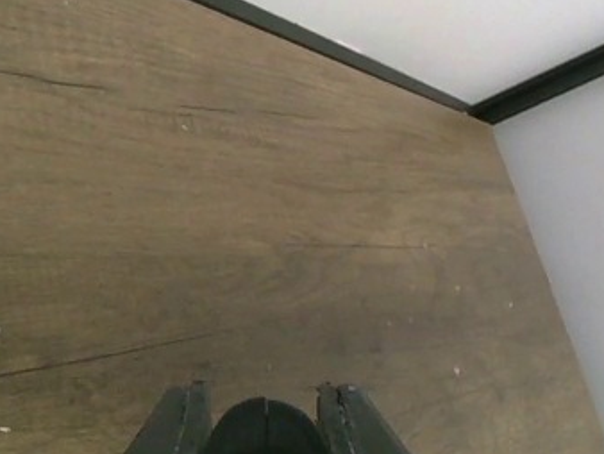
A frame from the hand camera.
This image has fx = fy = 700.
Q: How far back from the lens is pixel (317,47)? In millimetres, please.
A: 628 mm
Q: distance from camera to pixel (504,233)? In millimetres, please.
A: 789 mm
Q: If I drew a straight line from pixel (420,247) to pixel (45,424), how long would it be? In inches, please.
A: 15.5 in
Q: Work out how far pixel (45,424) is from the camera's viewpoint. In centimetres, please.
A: 27.2 cm
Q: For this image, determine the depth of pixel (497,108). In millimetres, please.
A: 933 mm
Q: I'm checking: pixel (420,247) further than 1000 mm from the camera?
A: nope
